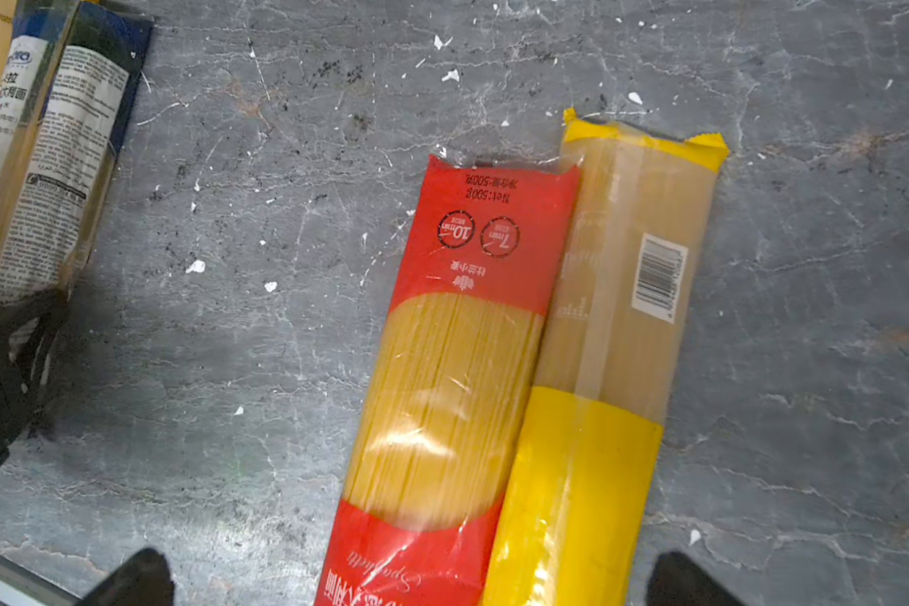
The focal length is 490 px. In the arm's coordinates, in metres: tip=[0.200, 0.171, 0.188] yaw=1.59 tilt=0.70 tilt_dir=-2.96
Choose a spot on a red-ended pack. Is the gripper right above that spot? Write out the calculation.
Red-ended pack: at (447, 399)
Going straight down, the gripper lands at: (460, 478)
Error right in the picture ~ -0.006 m
Error up in the picture ~ 0.034 m
Picture right, in the arm's axes = (cos(yaw), sin(yaw)) = (cos(1.59), sin(1.59)) = (-0.019, 1.000)
Picture up, in the arm's axes = (-sin(yaw), cos(yaw)) = (-1.000, -0.019)
Move = error right * picture right + error up * picture up = -0.006 * (-0.019, 1.000) + 0.034 * (-1.000, -0.019) = (-0.034, -0.007) m
New position = tip + move = (0.200, 0.171) + (-0.034, -0.007) = (0.166, 0.164) m
Length of the move = sqrt((-0.034)**2 + (-0.007)**2) = 0.035 m
Lined up (within 0.02 m)? 0.035 >= 0.02, so no
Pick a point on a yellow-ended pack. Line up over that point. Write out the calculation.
Yellow-ended pack: at (590, 461)
Going straight down, the gripper lands at: (460, 478)
Error right in the picture ~ 0.059 m
Error up in the picture ~ 0.009 m
Picture right, in the arm's axes = (cos(yaw), sin(yaw)) = (cos(1.59), sin(1.59)) = (-0.019, 1.000)
Picture up, in the arm's axes = (-sin(yaw), cos(yaw)) = (-1.000, -0.019)
Move = error right * picture right + error up * picture up = 0.059 * (-0.019, 1.000) + 0.009 * (-1.000, -0.019) = (-0.010, 0.059) m
New position = tip + move = (0.200, 0.171) + (-0.010, 0.059) = (0.190, 0.230) m
Length of the move = sqrt((-0.010)**2 + 0.059**2) = 0.060 m
Lined up before the move (within 0.02 m)? 0.060 >= 0.02, so no
